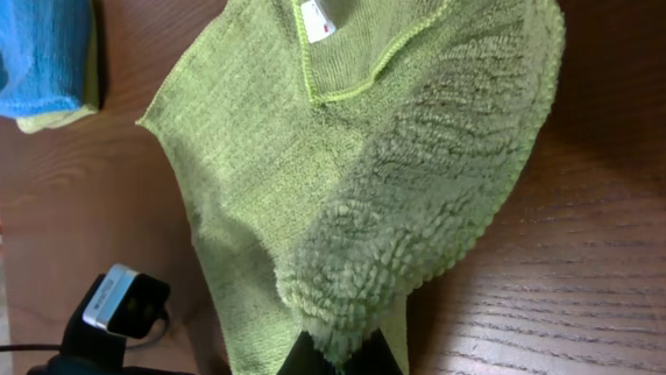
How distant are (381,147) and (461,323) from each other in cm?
10.4

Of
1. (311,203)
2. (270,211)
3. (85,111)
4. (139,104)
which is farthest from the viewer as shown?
(85,111)

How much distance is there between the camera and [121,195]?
39.4 cm

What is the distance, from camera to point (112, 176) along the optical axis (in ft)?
1.34

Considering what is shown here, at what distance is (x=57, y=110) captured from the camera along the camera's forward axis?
1.297ft

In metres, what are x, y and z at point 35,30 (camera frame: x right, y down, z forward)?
(-0.293, -0.154, 0.373)

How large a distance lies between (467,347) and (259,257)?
0.14 m

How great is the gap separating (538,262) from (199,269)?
0.814 ft

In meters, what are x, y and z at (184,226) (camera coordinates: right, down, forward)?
(-0.124, 0.033, 0.317)

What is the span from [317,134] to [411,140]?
0.349ft

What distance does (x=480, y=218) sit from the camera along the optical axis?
0.306ft

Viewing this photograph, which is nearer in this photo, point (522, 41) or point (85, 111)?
point (522, 41)

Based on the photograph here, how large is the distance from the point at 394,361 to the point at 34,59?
46.1 centimetres

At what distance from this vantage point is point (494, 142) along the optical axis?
0.326 feet

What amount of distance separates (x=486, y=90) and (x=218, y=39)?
8.25 inches

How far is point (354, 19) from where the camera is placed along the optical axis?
189 mm

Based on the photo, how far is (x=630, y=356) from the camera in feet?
0.42

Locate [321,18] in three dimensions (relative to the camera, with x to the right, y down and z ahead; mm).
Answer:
(-6, -90, 200)

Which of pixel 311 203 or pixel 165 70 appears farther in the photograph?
pixel 165 70

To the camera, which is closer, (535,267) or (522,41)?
(522,41)

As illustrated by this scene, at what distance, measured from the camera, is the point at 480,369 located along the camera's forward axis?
16.3 centimetres

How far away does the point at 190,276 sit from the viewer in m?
0.32

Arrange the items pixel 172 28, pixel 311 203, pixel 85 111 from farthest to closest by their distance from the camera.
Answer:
pixel 85 111, pixel 172 28, pixel 311 203
